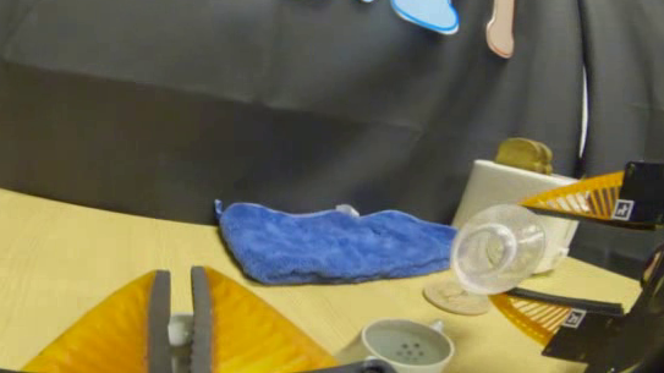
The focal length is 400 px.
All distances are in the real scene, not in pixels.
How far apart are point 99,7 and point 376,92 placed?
40.9 centimetres

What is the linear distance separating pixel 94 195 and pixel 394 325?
38.9 centimetres

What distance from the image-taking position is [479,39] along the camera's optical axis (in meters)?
0.678

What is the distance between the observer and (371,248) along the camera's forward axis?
503mm

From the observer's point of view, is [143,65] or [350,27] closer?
[143,65]

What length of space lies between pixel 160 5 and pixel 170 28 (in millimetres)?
35

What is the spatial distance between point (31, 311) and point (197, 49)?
1.220 feet

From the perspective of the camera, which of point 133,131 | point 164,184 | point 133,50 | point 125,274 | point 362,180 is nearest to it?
point 125,274

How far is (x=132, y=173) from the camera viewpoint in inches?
17.00

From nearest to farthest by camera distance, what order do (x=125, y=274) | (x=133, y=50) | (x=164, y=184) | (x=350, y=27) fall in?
(x=125, y=274) → (x=133, y=50) → (x=164, y=184) → (x=350, y=27)

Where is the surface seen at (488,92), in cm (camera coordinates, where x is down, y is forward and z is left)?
(-18.2, 72.5, -32.7)

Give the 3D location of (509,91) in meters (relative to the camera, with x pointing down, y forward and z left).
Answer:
(-0.193, 0.766, -0.400)

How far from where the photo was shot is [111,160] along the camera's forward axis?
41.2cm

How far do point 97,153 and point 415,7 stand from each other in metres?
0.539

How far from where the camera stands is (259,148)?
506 mm

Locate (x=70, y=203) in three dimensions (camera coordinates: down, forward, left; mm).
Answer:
(38, 406, 316)

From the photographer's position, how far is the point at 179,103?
42.9 centimetres

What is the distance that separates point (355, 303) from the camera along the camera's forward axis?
39.0 cm

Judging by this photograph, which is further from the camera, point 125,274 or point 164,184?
point 164,184

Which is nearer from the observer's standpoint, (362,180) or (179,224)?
(179,224)

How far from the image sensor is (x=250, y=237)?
1.416 feet

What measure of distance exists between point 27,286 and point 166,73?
0.314 meters

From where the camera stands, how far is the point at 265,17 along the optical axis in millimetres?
452
